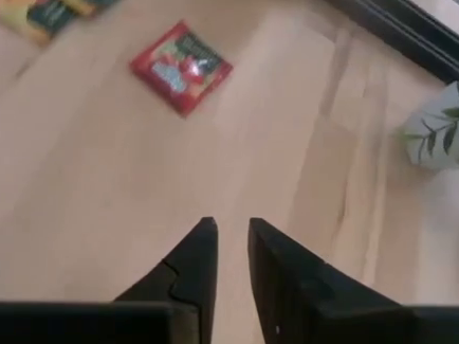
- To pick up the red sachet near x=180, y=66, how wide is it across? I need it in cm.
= 6.4
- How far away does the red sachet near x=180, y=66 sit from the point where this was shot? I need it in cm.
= 30.2
